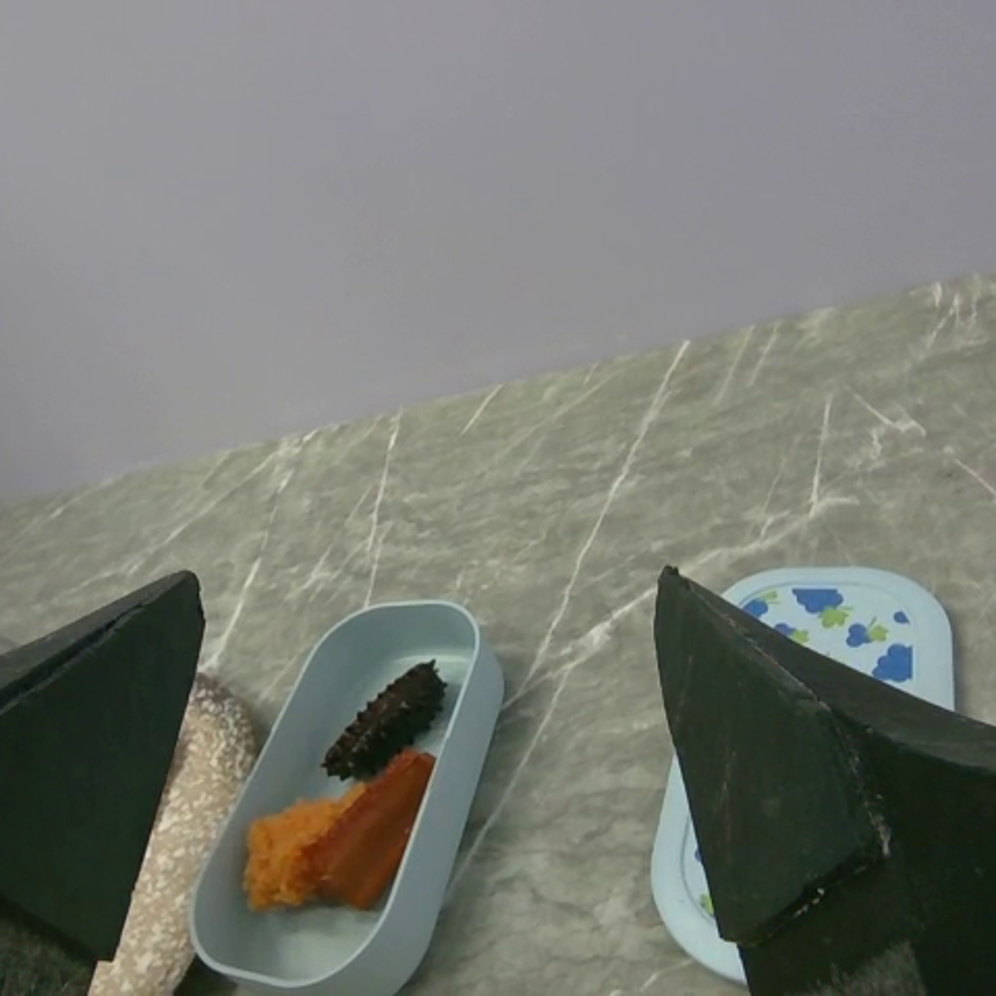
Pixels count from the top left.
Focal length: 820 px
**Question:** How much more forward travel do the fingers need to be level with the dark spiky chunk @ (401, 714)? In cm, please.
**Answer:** roughly 9.0 cm

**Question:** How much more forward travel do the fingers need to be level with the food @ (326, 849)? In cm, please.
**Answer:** roughly 2.2 cm

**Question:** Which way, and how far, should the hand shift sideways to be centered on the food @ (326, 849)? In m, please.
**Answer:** left: 0.048 m

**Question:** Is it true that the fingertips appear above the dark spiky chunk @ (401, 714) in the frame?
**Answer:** yes

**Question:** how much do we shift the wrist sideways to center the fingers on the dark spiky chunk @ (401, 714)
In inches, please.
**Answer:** left: 0.8 in

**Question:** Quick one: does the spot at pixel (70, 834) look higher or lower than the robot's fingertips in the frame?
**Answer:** lower

